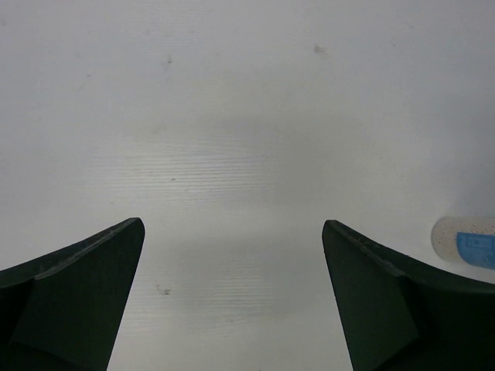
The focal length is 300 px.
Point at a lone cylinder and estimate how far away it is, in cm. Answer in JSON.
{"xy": [468, 240], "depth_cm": 34.3}
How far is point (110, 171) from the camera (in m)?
0.34
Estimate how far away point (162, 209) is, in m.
0.35
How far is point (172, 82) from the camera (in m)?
0.36
